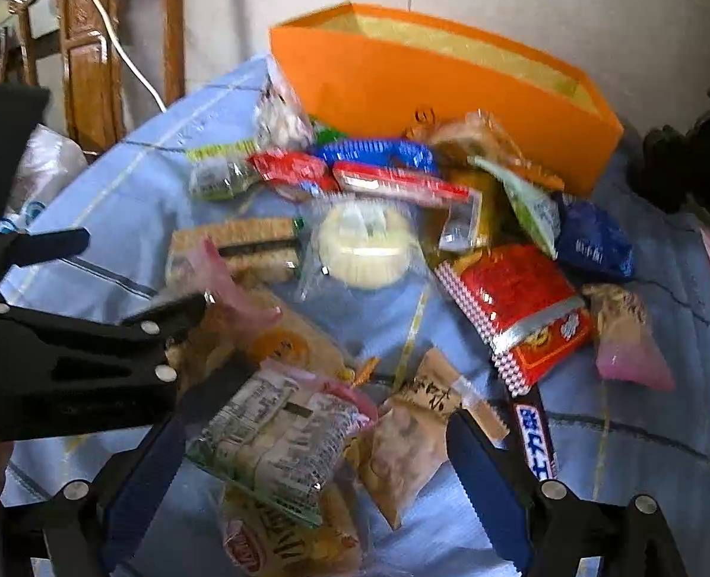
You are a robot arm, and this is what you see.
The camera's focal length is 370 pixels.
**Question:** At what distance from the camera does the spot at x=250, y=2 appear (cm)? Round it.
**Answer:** 48

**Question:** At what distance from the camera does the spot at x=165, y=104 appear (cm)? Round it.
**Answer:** 47

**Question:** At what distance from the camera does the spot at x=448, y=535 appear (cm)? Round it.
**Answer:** 16

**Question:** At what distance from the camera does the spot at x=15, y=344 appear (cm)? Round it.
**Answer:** 8

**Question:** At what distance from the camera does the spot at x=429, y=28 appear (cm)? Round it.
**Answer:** 40

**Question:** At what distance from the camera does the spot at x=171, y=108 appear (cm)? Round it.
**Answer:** 40

